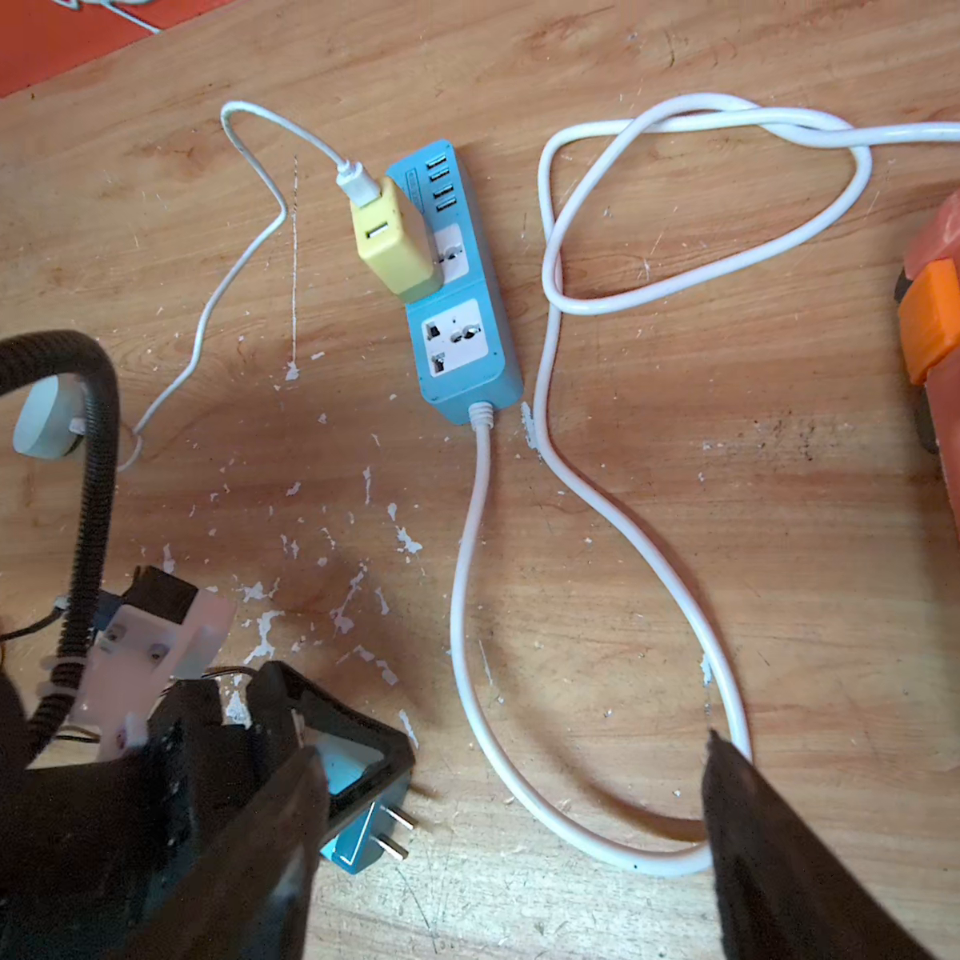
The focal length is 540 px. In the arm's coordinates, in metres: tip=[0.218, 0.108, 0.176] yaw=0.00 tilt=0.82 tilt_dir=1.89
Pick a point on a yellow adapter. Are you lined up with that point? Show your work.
Yellow adapter: pixel (387, 222)
Going straight down, the gripper lands at: (635, 700)
Gap right in the picture ≈ -0.098 m
Gap up in the picture ≈ 0.205 m
Picture right, in the arm's axes = (cos(yaw), sin(yaw)) = (cos(0.00), sin(0.00)) = (1.000, 0.000)
Picture up, in the arm's axes = (-sin(yaw), cos(yaw)) = (0.000, 1.000)
Move = gap right * picture right + gap up * picture up = -0.098 * (1.000, 0.000) + 0.205 * (0.000, 1.000) = (-0.098, 0.205) m
New position = tip + move = (0.218, 0.108) + (-0.098, 0.205) = (0.120, 0.313) m
Length of the move = sqrt((-0.098)^2 + 0.205^2) = 0.227 m
Lined up (within 0.02 m)? 0.227 >= 0.02, so no
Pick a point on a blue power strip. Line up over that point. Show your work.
Blue power strip: pixel (462, 345)
Going straight down, the gripper lands at: (635, 700)
Gap right in the picture ≈ -0.078 m
Gap up in the picture ≈ 0.164 m
Picture right, in the arm's axes = (cos(yaw), sin(yaw)) = (cos(0.00), sin(0.00)) = (1.000, 0.000)
Picture up, in the arm's axes = (-sin(yaw), cos(yaw)) = (0.000, 1.000)
Move = gap right * picture right + gap up * picture up = -0.078 * (1.000, 0.000) + 0.164 * (0.000, 1.000) = (-0.078, 0.164) m
New position = tip + move = (0.218, 0.108) + (-0.078, 0.164) = (0.140, 0.272) m
Length of the move = sqrt((-0.078)^2 + 0.164^2) = 0.182 m
Lined up already (within 0.02 m)? 0.182 >= 0.02, so no
